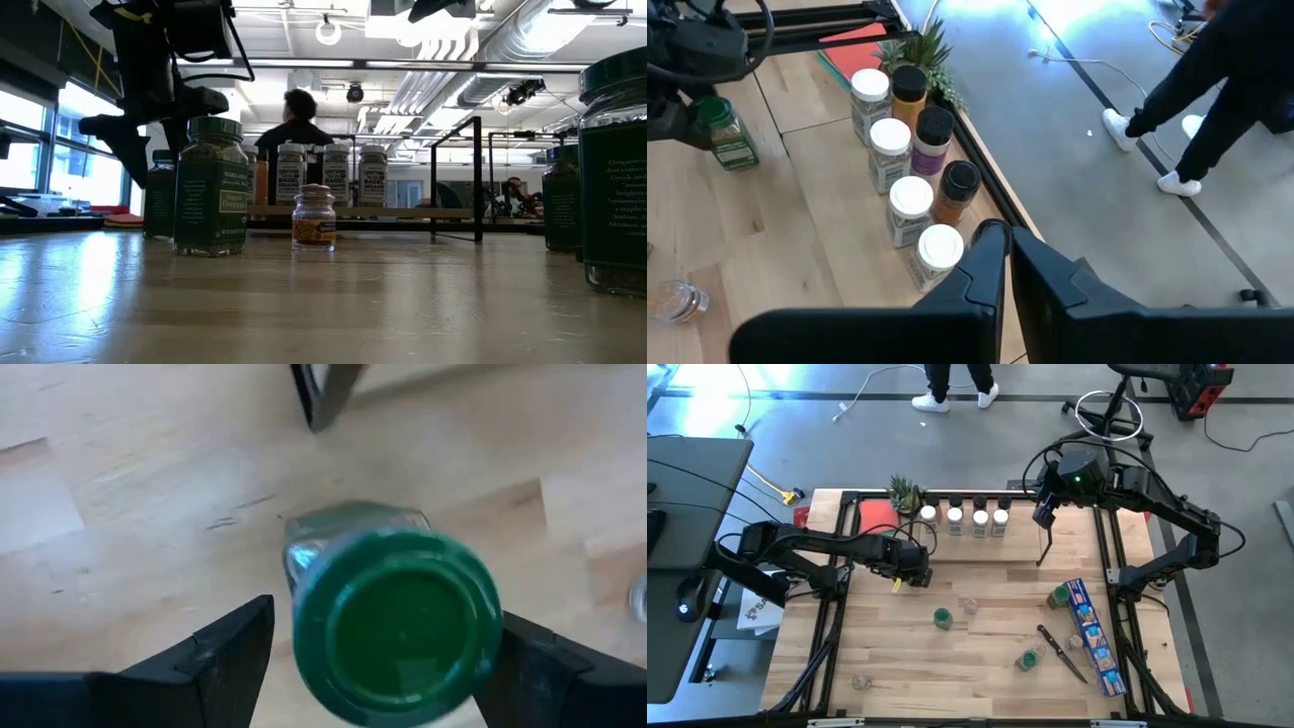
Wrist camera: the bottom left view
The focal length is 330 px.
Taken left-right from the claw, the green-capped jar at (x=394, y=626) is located 0.4 centimeters to the right.
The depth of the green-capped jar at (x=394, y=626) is 6.6 centimeters.
